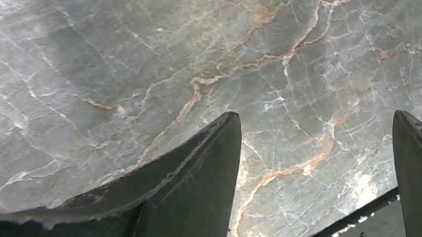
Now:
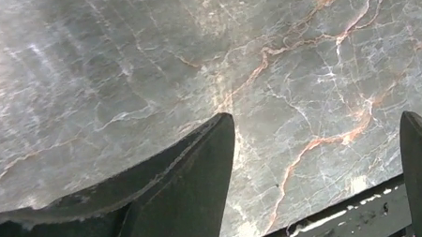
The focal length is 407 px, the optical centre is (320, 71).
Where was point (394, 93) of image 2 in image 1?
[359, 111]
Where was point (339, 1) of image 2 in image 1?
[280, 16]
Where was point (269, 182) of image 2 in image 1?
hidden
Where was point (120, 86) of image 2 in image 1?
[13, 142]
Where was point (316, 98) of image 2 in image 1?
[265, 128]
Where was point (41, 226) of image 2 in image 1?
on the gripper
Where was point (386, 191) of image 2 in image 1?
[362, 219]
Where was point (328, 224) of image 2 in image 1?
out of view
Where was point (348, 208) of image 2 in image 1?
out of view
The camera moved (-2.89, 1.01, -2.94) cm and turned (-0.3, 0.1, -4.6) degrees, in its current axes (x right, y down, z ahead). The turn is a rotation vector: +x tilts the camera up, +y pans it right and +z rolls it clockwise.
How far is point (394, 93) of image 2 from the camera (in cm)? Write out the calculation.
In image 1: (359, 111)
Lens distortion: small
Corrected for the turn = (359, 111) rotated by (0.3, -0.1, 4.6) degrees = (355, 112)
Shift in x = 355 − 394 = -39 px
Pixels from centre = 355 − 320 = 35 px
Depth = (focal length × move right − pixels from centre × move ahead) / shift = (407 × (-2.89) − 35 × (-2.94)) / (-39) = (-1176.23 − (-102.9)) / (-39) = -1073.33 / (-39) = 27.5 cm
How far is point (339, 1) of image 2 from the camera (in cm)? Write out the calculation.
In image 1: (280, 16)
Lens distortion: small
Corrected for the turn = (280, 16) rotated by (0.3, -0.1, 4.6) degrees = (284, 11)
Shift in x = 284 − 339 = -55 px
Pixels from centre = 284 − 320 = -36 px
Depth = (focal length × move right − pixels from centre × move ahead) / shift = (407 × (-2.89) − (-36) × (-2.94)) / (-55) = (-1176.23 − 105.84) / (-55) = -1282.07 / (-55) = 23.3 cm
